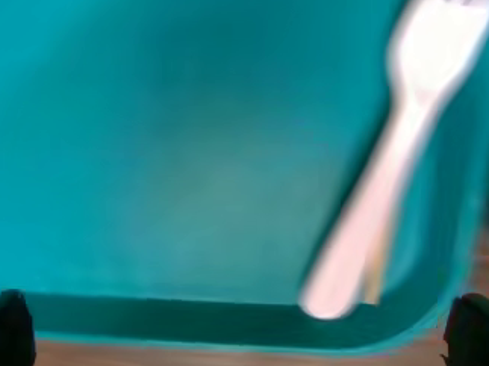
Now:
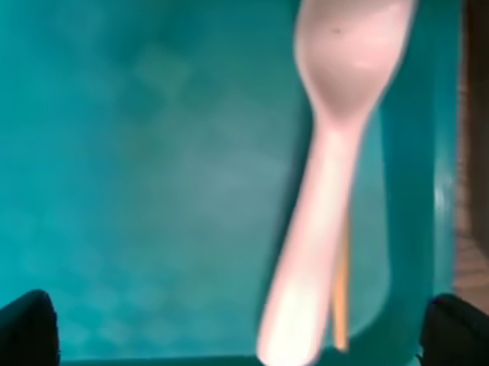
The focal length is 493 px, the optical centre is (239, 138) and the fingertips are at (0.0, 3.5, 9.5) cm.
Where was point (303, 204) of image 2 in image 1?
[367, 177]
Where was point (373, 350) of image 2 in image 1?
[397, 305]
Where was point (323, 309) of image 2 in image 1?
[364, 271]
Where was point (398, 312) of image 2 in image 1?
[422, 275]
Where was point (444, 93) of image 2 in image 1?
[485, 121]
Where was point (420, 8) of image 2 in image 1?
[487, 34]
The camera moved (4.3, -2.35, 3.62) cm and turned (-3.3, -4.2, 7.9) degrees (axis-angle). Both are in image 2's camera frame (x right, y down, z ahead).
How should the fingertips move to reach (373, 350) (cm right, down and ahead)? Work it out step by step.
Match in image 1: (397, 305)
Lens distortion: small
Without the rotation = (397, 305) rotated by (3.3, 4.2, -7.9) degrees = (455, 252)
Shift in y = 252 - 350 = -98 px
Pixels from centre = 252 - 138 = 114 px
Depth = (focal length * move down - pixels from centre * move ahead) / shift = (493 * (-2.35) - 114 * 3.62) / (-98) = (-1158.55 - 412.68) / (-98) = -1571.23 / (-98) = 16.0 cm
Right of the camera = (x - centre x) * depth / focal length = (373 - 239) * 16.0 / 493 = 4.3 cm
Down from the camera = (y - centre y) * depth / focal length = (350 - 138) * 16.0 / 493 = 6.9 cm
From the fingertips = (right, down, depth) - fingertips = (4.3, 6.9, 16.0) - (0.0, 3.5, 9.5) = (4.3, 3.4, 6.5) cm
If I closed now, would that point be between the fingertips? no
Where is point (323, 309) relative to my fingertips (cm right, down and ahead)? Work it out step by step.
Match in image 1: (364, 271)
Lens distortion: small
Without the rotation = (364, 271) rotated by (3.3, 4.2, -7.9) degrees = (417, 223)
Shift in x = 417 - 323 = 94 px
Pixels from centre = 417 - 239 = 178 px
Depth = (focal length * move right - pixels from centre * move ahead) / shift = (493 * 4.3 - 178 * 3.62) / 94 = (2119.9 - 644.36) / 94 = 1475.54 / 94 = 15.7 cm
Right of the camera = (x - centre x) * depth / focal length = (323 - 239) * 15.7 / 493 = 2.7 cm
Down from the camera = (y - centre y) * depth / focal length = (309 - 138) * 15.7 / 493 = 5.4 cm
From the fingertips = (right, down, depth) - fingertips = (2.7, 5.4, 15.7) - (0.0, 3.5, 9.5) = (2.7, 1.9, 6.2) cm
If I closed now, would that point be between the fingertips? no
